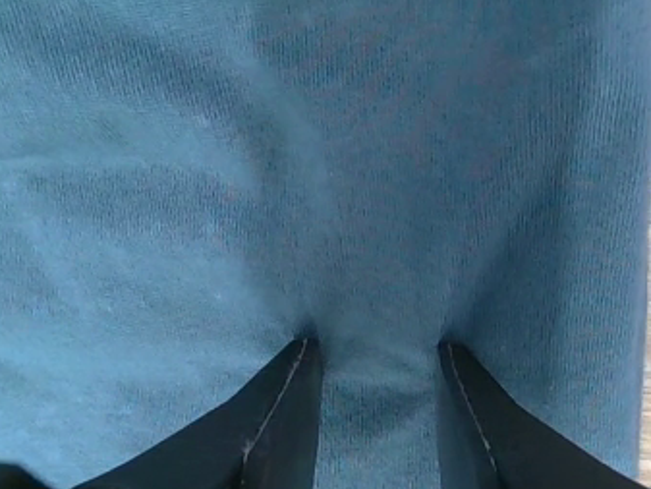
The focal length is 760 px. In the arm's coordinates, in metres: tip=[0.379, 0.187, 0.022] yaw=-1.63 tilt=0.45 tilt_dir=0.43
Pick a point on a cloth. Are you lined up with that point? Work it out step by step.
Cloth: at (149, 91)
Where the gripper would land: (373, 361)
Offset right in the picture ≈ -0.035 m
Offset up in the picture ≈ 0.053 m
Picture right, in the arm's axes = (cos(yaw), sin(yaw)) = (cos(-1.63), sin(-1.63)) = (-0.059, -0.998)
Picture up, in the arm's axes = (-sin(yaw), cos(yaw)) = (0.998, -0.059)
Move = offset right · picture right + offset up · picture up = -0.035 · (-0.059, -0.998) + 0.053 · (0.998, -0.059) = (0.055, 0.032) m
Target = tip + move = (0.379, 0.187) + (0.055, 0.032) = (0.434, 0.219) m
Length of the move = √(0.055² + 0.032²) = 0.064 m
Lined up (within 0.02 m)? 0.064 ≥ 0.02, so no
